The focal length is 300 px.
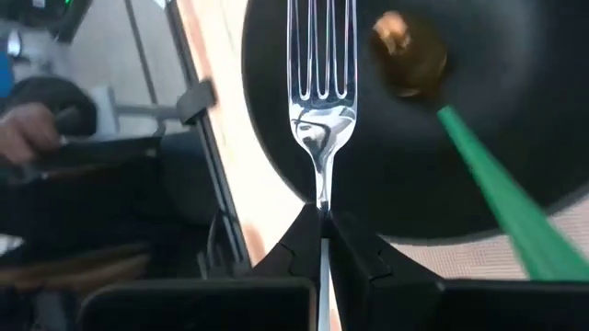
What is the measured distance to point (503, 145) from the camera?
0.129 m

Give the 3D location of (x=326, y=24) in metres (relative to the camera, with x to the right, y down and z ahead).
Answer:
(0.011, -0.052, 0.108)

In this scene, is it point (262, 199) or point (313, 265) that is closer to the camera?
point (313, 265)

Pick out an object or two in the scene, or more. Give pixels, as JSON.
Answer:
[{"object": "clear plastic fork", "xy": [320, 83]}]

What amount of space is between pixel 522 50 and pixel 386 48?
5.9cm

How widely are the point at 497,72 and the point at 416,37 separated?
0.041 m

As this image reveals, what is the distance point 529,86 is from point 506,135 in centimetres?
2.3

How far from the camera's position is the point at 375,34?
0.156 metres

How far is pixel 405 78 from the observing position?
6.16 inches

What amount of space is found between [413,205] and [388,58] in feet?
0.261

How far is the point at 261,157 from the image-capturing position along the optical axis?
26.0cm

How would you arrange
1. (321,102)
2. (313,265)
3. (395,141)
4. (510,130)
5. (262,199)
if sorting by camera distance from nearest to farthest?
(313,265) → (321,102) → (510,130) → (395,141) → (262,199)

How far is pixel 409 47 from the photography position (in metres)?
0.148

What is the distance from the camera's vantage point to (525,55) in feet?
0.424

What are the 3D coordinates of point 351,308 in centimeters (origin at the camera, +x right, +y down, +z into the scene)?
(1.3, 3.5, 7.2)

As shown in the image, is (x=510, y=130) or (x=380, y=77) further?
(x=380, y=77)

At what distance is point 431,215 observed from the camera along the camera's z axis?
0.115 metres

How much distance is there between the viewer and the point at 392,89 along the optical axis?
0.167 metres
